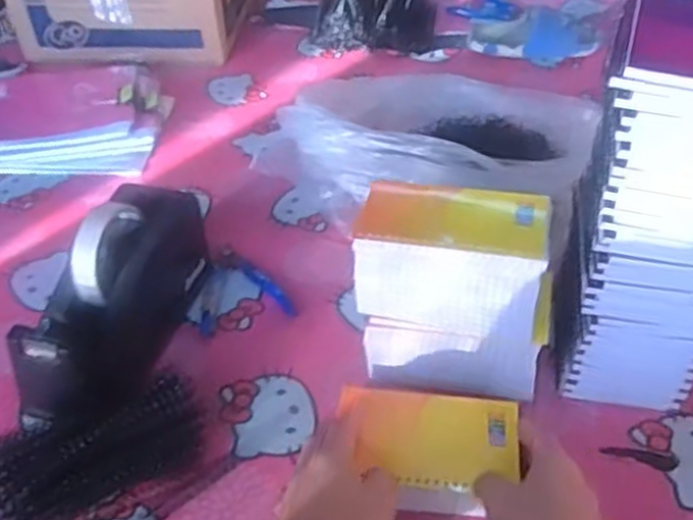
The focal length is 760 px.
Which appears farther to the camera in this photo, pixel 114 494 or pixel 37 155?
pixel 37 155

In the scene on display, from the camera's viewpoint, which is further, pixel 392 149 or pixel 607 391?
pixel 392 149

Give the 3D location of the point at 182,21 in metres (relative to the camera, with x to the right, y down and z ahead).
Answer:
(-0.223, -0.324, 1.040)

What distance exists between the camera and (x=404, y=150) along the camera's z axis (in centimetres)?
69.2

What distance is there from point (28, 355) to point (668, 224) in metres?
0.450

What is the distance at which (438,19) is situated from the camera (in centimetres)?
115.5

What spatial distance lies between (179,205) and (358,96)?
287 millimetres

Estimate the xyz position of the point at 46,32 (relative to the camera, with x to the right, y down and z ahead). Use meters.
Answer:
(-0.418, -0.318, 1.065)

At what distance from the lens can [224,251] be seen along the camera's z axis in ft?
2.459

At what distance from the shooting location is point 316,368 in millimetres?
640

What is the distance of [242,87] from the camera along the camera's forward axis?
1.027 metres

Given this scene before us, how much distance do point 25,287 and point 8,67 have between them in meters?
0.502

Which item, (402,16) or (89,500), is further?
(402,16)

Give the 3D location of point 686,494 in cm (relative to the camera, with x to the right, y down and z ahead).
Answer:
(24.0, 16.5, 53.9)

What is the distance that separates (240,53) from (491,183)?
1.816ft

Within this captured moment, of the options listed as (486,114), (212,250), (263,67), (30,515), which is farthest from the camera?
(263,67)

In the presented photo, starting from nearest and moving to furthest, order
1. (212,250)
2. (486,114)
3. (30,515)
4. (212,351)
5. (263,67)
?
1. (30,515)
2. (212,351)
3. (212,250)
4. (486,114)
5. (263,67)

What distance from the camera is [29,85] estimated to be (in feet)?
3.311

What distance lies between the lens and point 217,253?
745 millimetres

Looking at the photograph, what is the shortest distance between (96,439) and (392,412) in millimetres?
214

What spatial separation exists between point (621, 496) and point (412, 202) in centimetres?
25.7

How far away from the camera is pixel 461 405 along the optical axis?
0.572m

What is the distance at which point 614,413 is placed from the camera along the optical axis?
59.7 centimetres
